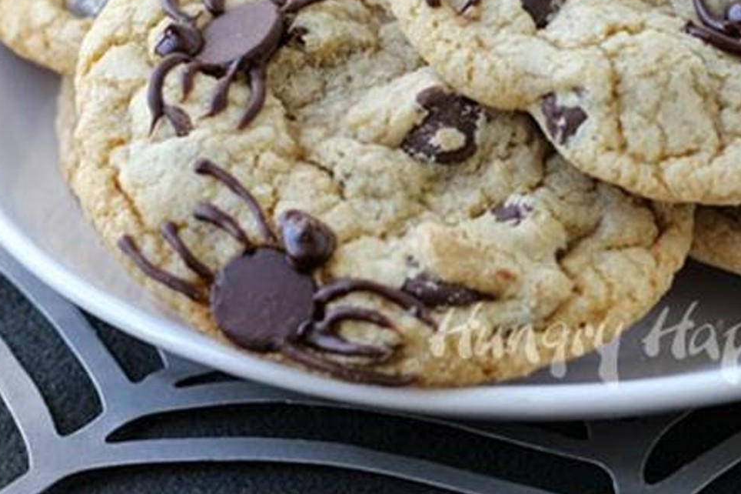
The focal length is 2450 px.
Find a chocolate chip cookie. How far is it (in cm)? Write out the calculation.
Position in the image: (341, 173)
Edges: (94, 26), (614, 334)
Size in pixels = √((614 - 94)² + (334 - 26)²) = 604 px
Actual size ≈ 8.9 cm
Distance from the camera = focal length · actual size / size in pixels = 2450 · 8.9 / 604 = 36.1 cm
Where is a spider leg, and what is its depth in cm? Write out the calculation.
Position in the image: (341, 368)
Edges: (278, 351), (409, 382)
Size in pixels = √((409 - 278)² + (382 - 351)²) = 135 px
Actual size ≈ 1.9 cm
Distance from the camera = focal length · actual size / size in pixels = 2450 · 1.9 / 135 = 34.5 cm
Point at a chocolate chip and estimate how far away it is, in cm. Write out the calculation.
Position in the image: (261, 299)
Edges: (211, 310), (315, 288)
Size in pixels = √((315 - 211)² + (310 - 288)²) = 106 px
Actual size ≈ 1.5 cm
Distance from the camera = focal length · actual size / size in pixels = 2450 · 1.5 / 106 = 34.7 cm
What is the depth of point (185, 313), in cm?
35.2
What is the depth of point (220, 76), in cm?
36.7
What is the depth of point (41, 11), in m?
0.407
